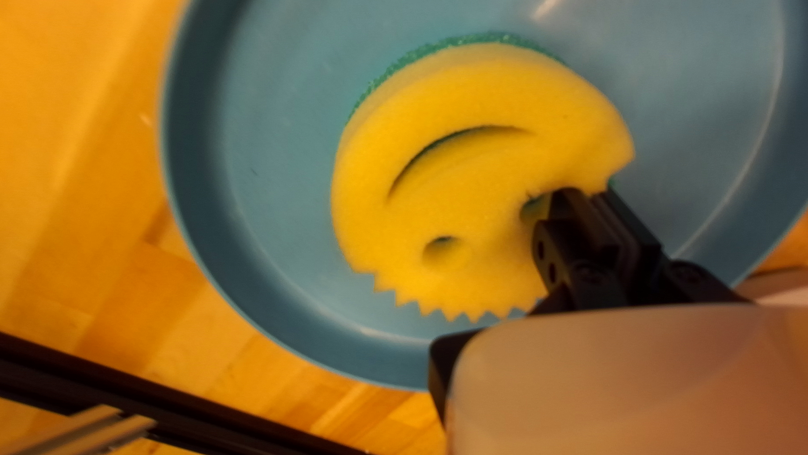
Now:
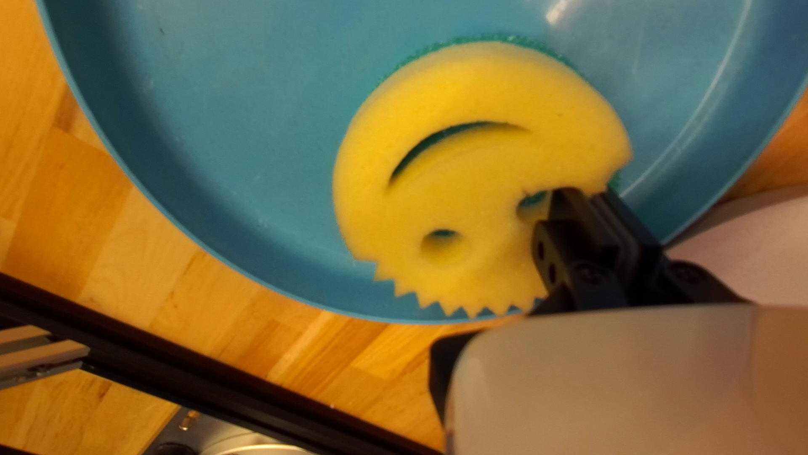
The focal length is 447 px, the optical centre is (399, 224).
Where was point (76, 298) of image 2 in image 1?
[140, 373]
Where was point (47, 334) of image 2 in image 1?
[119, 412]
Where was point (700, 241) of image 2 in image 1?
hidden
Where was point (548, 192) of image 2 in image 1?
moved
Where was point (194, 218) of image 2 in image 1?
[269, 319]
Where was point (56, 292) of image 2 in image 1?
[122, 369]
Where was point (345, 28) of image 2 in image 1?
hidden
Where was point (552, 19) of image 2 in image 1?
hidden
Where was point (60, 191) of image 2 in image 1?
[138, 290]
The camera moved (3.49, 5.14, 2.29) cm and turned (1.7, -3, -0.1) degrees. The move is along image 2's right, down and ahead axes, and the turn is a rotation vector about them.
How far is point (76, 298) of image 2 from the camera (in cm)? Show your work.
In image 1: (140, 373)
Lens distortion: small
With the camera's turn undone = (140, 373) rotated by (-1.7, 3, 0.1) degrees = (168, 383)
Disparity in x = 168 - 76 = 92 px
Pixels from centre = 168 - 399 = -231 px
Depth = (focal length * move right - pixels from centre * move ahead) / disparity = (447 * 3.49 - (-231) * 2.29) / 92 = (1560.03 - (-528.99)) / 92 = 2089.02 / 92 = 22.7 cm
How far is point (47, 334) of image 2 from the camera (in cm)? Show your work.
In image 1: (119, 412)
Lens distortion: small
With the camera's turn undone = (119, 412) rotated by (-1.7, 3, 0.1) degrees = (147, 421)
Disparity in x = 147 - 47 = 100 px
Pixels from centre = 147 - 399 = -252 px
Depth = (focal length * move right - pixels from centre * move ahead) / disparity = (447 * 3.49 - (-252) * 2.29) / 100 = (1560.03 - (-577.08)) / 100 = 2137.11 / 100 = 21.4 cm
